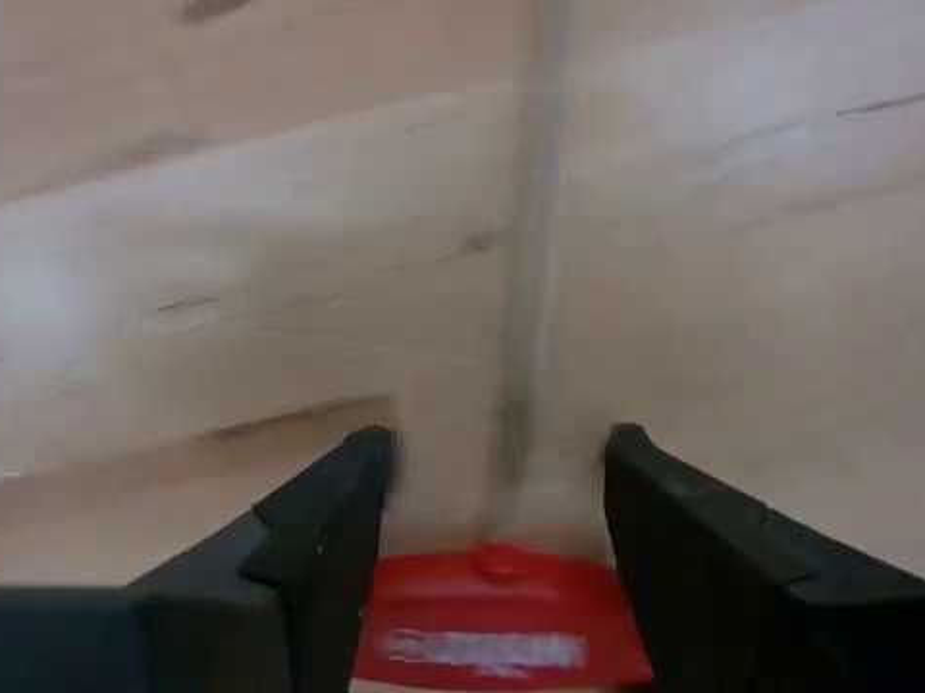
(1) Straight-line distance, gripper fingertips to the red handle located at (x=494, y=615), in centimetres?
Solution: The red handle located at (x=494, y=615) is 2.6 cm away.
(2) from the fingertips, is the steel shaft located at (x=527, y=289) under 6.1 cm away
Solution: Yes
